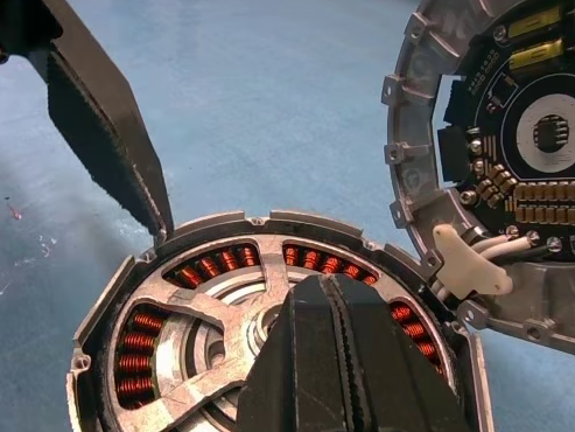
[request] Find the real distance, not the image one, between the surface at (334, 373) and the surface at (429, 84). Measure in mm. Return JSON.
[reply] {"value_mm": 83}
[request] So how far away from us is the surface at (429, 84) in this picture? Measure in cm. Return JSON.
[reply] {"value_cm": 12.0}
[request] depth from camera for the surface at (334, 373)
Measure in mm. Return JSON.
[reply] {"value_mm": 67}
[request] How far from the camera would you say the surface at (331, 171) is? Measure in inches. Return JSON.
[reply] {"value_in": 9.2}
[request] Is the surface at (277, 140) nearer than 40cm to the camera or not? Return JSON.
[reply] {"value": true}
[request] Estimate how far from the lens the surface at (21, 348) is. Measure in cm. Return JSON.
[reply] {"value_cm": 13.4}
